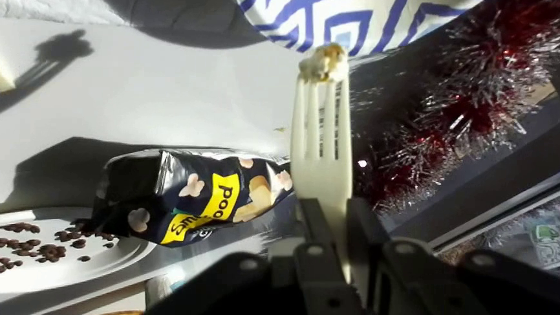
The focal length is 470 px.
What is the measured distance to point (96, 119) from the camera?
299 mm

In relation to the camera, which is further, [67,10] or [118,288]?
[118,288]

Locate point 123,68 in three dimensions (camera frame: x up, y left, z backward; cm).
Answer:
(5.0, 8.8, -26.2)

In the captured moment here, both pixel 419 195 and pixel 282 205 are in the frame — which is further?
pixel 282 205

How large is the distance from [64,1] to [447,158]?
307mm

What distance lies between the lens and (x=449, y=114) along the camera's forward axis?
0.346 metres

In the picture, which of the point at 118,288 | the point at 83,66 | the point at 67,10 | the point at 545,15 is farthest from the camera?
the point at 118,288

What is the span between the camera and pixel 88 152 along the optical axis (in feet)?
1.087

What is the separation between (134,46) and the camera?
249 mm

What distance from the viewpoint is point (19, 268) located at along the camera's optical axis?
48.3cm

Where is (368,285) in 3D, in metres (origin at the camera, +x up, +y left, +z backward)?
(-0.036, -0.025, -0.135)

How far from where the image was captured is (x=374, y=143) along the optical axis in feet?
1.425

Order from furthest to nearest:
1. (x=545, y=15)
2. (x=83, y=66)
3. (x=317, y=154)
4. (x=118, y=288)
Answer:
(x=118, y=288) > (x=545, y=15) > (x=83, y=66) > (x=317, y=154)

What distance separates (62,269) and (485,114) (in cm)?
44.8

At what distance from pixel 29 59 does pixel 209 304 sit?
0.631 feet

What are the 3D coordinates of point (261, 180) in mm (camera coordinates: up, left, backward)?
(-18, 15, -366)

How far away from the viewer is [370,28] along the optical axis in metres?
0.240

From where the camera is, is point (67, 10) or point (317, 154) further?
point (67, 10)

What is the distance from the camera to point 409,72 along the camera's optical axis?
0.344 m

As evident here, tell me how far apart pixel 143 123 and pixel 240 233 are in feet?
1.012

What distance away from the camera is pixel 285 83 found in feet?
1.071

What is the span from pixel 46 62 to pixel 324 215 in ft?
0.578

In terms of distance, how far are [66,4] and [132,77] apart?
6.5cm
